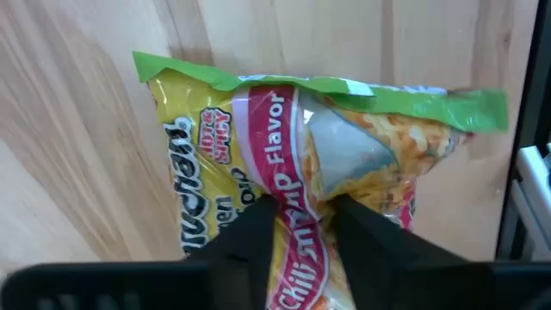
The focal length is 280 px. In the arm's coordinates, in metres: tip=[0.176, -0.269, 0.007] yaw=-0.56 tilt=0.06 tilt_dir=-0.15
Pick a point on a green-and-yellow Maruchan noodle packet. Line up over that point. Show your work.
Green-and-yellow Maruchan noodle packet: at (215, 147)
Spot straight below the gripper: (303, 206)
Error right in the picture ≈ -0.031 m
Error up in the picture ≈ 0.027 m
Picture right, in the arm's axes = (cos(yaw), sin(yaw)) = (cos(-0.56), sin(-0.56)) = (0.847, -0.531)
Picture up, in the arm's axes = (-sin(yaw), cos(yaw)) = (0.531, 0.847)
Move = error right × picture right + error up × picture up = -0.031 × (0.847, -0.531) + 0.027 × (0.531, 0.847) = (-0.012, 0.039) m
Goal = tip + move = (0.176, -0.269) + (-0.012, 0.039) = (0.164, -0.230) m
Distance to move = √((-0.012)² + 0.039²) = 0.041 m
Already lined up (within 0.02 m)? 0.041 ≥ 0.02, so no
